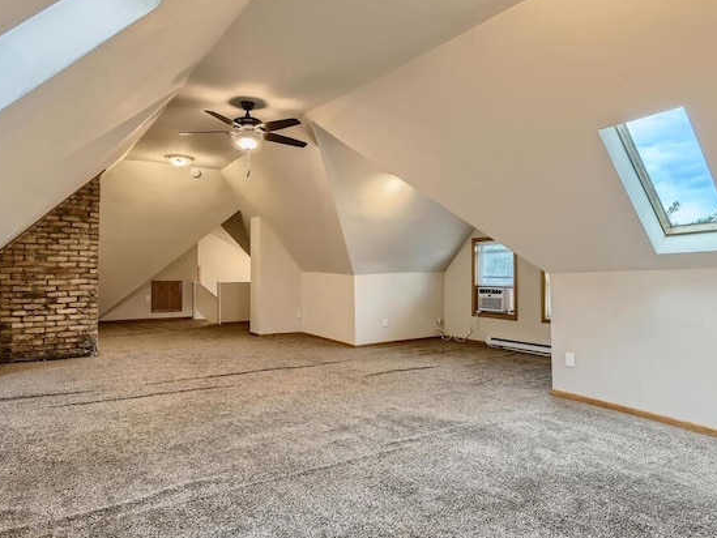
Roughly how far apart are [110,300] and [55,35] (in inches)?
363

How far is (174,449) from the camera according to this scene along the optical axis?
3086mm

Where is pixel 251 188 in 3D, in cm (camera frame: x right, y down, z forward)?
(-164, -123, 748)

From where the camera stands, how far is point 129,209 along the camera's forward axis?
25.4 feet

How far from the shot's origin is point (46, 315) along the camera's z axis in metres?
5.99

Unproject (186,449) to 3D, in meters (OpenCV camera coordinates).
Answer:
(-1.11, 1.16, 3.09)

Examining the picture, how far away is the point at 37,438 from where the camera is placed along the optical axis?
3.25m

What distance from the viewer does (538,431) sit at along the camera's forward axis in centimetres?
357

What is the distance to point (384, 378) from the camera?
5.25 m

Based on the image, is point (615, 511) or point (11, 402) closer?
point (615, 511)

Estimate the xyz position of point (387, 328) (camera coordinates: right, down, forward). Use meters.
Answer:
(0.44, 0.92, 7.59)

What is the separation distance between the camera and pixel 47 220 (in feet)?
19.6

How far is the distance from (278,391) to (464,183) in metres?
2.55

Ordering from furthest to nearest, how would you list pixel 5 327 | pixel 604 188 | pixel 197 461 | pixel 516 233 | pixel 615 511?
pixel 5 327
pixel 516 233
pixel 604 188
pixel 197 461
pixel 615 511

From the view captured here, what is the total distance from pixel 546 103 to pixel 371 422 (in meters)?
2.51

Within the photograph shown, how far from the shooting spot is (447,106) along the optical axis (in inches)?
142

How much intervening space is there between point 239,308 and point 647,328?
26.5 feet

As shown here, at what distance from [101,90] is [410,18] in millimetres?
1770

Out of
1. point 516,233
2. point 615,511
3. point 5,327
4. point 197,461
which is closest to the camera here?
point 615,511

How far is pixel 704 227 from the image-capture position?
3.51 m

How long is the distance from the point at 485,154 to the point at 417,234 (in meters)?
3.30

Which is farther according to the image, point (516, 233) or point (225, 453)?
point (516, 233)

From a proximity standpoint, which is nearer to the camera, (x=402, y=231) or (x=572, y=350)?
(x=572, y=350)
